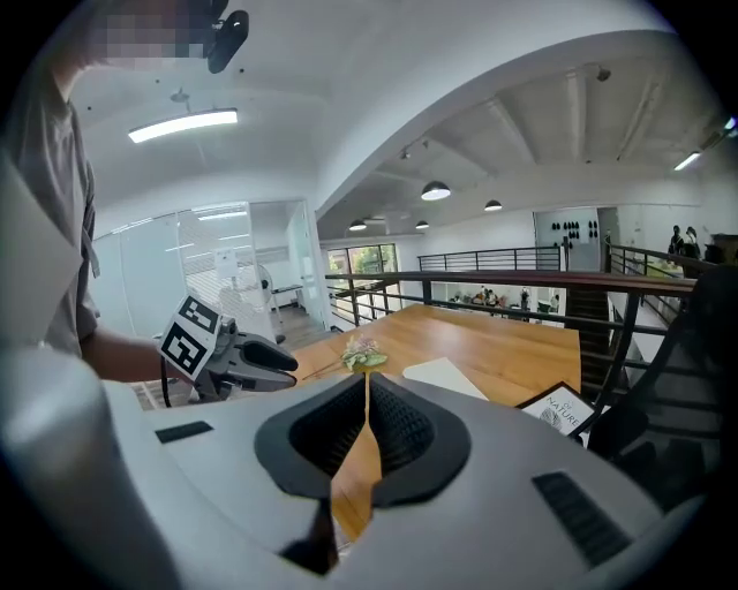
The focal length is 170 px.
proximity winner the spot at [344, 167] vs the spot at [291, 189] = spot at [344, 167]
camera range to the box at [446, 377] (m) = 0.39
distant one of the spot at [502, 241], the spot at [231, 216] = spot at [502, 241]
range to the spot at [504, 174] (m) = 3.84
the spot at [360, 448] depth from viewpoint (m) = 0.30
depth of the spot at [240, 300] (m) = 2.24
